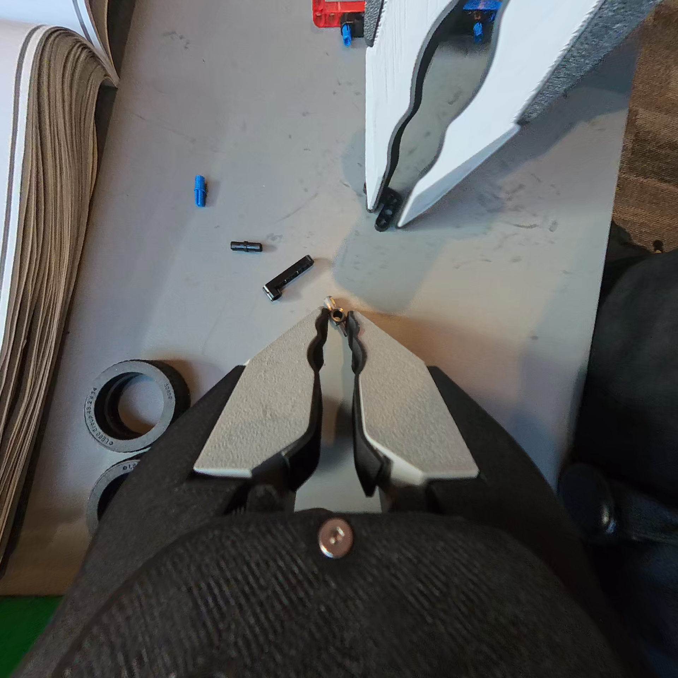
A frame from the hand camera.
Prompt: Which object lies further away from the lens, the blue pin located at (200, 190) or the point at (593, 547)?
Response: blue pin located at (200, 190)

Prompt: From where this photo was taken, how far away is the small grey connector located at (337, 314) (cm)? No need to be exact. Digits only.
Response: 15

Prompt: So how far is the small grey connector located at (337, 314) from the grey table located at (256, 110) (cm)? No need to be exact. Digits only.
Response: 13

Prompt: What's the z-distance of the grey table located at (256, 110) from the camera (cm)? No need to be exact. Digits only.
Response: 17

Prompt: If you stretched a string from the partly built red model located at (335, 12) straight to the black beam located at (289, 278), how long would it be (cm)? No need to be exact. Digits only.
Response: 16

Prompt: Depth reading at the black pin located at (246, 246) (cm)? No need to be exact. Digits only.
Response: 15

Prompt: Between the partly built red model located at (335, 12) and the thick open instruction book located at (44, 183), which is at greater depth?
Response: partly built red model

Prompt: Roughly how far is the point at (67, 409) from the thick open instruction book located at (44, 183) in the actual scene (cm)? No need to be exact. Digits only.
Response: 11

